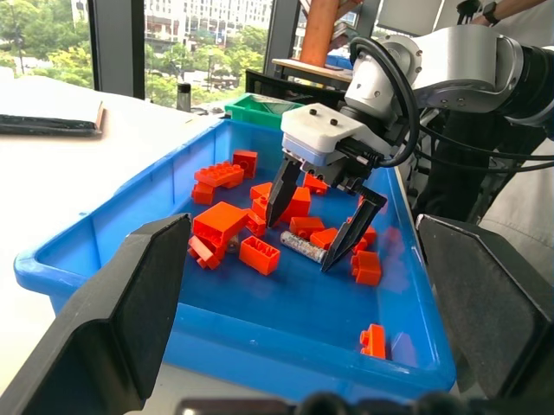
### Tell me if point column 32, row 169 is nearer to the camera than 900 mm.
Yes.

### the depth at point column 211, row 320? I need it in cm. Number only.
16.6

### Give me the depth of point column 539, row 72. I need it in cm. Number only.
27.5

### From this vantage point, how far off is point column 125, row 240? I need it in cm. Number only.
7.7

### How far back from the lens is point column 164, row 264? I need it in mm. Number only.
81

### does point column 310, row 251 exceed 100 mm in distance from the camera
Yes.

